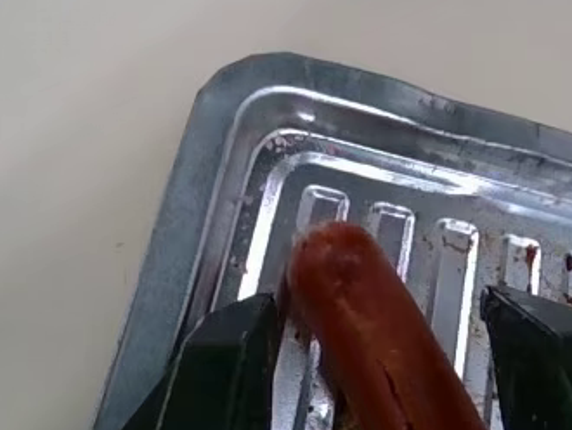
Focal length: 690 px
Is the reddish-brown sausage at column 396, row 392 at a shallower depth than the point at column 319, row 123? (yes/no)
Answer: Yes.
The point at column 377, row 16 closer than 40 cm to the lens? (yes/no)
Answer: Yes.
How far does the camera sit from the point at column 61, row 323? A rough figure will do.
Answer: Roughly 12 cm from the viewpoint.
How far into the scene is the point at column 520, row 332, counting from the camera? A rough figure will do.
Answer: I'd estimate 9 cm.
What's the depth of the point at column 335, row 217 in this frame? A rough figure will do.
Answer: It's roughly 13 cm from the lens.
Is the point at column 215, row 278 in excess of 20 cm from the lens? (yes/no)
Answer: No.
